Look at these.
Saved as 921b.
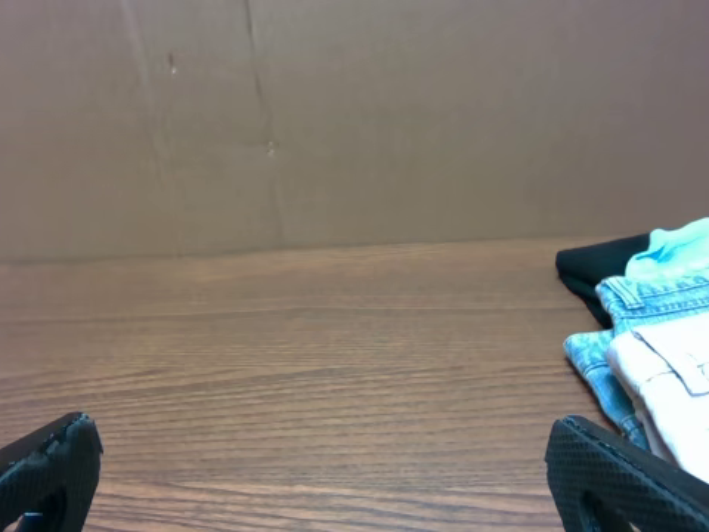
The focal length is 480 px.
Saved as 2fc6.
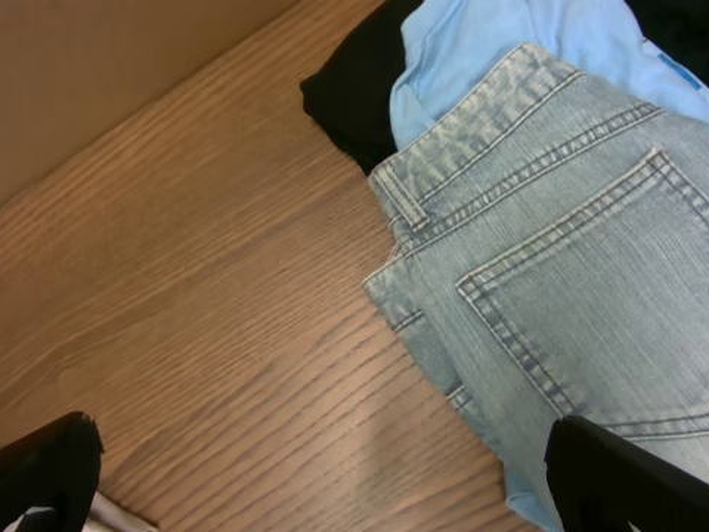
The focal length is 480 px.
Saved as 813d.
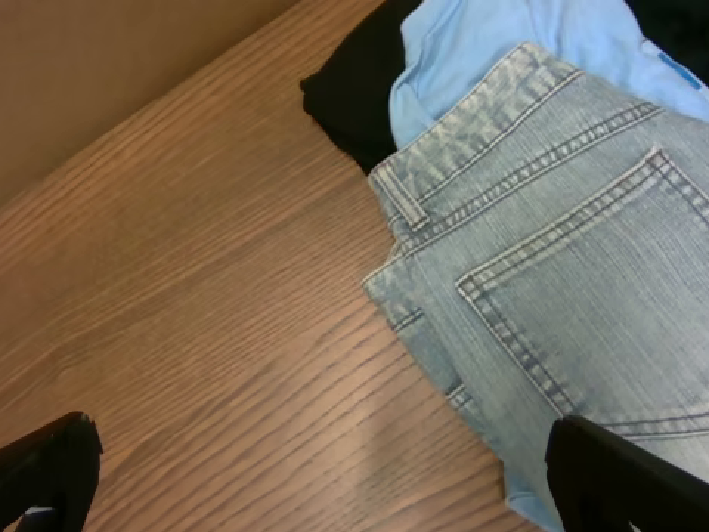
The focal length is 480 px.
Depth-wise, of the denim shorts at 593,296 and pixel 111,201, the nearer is the denim shorts at 593,296.
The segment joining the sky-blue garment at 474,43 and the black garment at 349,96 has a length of nine centimetres.
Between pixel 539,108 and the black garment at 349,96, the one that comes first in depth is pixel 539,108.
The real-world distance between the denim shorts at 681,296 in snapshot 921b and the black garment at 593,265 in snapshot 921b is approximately ten centimetres.
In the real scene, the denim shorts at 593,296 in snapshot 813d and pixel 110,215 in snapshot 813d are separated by thirty-six centimetres, point to point.
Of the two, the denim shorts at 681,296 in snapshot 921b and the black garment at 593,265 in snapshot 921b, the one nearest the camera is the denim shorts.
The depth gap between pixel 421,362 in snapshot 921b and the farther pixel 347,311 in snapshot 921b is eight centimetres.
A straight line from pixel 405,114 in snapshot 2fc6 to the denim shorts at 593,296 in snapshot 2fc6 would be sixteen centimetres long.
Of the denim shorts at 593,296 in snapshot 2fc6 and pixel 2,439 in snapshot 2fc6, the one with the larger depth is pixel 2,439 in snapshot 2fc6.
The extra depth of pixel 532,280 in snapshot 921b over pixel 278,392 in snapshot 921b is fourteen centimetres.
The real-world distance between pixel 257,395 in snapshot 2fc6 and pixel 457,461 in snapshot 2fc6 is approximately fourteen centimetres.
